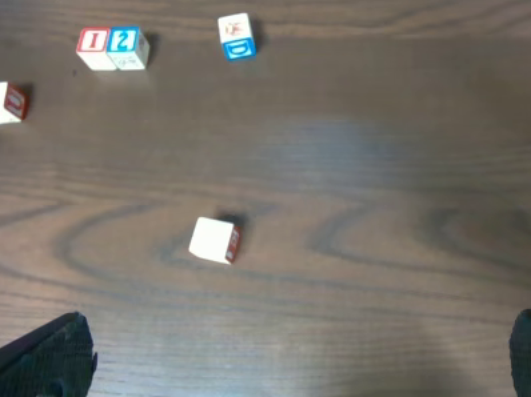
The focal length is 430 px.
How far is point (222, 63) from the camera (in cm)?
44.4
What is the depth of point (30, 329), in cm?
37.0
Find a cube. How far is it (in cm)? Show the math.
Pixel: (214, 244)
Edges: (192, 234), (237, 246)
Span in the image = sqrt((237 - 192)^2 + (246 - 234)^2) = 47 px
Real span ≈ 3.8 cm
Distance = focal length * real span / span in the image = 430 * 3.8 / 47 = 34.8 cm
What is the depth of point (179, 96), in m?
0.435
